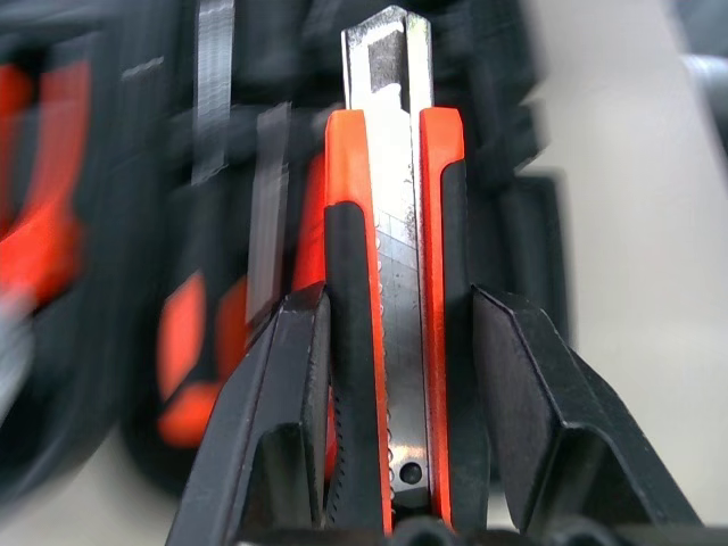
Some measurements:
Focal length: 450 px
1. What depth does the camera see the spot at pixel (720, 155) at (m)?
0.185
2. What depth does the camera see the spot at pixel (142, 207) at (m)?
0.143
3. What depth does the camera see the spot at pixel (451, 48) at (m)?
0.165
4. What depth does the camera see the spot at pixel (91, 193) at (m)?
0.138
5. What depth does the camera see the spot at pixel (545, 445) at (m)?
0.062
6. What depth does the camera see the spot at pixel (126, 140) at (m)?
0.145
